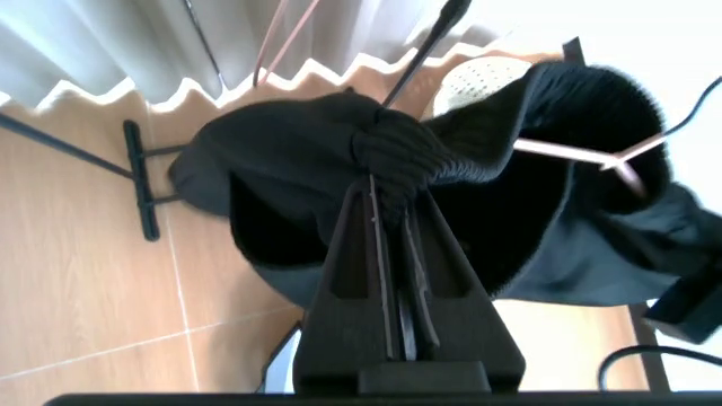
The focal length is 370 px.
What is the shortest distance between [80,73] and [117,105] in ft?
0.642

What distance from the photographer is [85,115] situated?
3.985 feet

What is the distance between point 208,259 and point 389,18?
98.2 cm

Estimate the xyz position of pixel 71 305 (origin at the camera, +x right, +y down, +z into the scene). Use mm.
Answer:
(-869, 310, 1115)

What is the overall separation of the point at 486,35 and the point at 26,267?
171.3 centimetres

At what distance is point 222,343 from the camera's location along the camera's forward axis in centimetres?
118.7

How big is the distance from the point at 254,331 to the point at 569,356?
1.188 metres

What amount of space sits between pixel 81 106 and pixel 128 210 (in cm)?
38.2

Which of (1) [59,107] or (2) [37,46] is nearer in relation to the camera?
(2) [37,46]

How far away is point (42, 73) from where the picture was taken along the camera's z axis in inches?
40.51

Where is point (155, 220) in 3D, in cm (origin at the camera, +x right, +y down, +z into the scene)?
(-65.9, 5.6, 120.0)

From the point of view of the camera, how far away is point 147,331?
1.147m

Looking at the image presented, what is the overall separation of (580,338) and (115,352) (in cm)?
164.6

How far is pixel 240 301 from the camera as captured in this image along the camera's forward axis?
1.223 meters

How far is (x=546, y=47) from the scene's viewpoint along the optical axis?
5.171 feet

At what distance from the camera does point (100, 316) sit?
3.699 ft

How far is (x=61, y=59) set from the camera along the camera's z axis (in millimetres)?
962

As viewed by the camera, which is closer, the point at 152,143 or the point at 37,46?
the point at 37,46

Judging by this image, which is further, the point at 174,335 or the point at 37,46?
the point at 174,335

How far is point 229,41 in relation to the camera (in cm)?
103.7

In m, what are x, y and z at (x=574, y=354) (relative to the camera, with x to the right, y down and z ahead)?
(0.843, 0.589, 1.421)
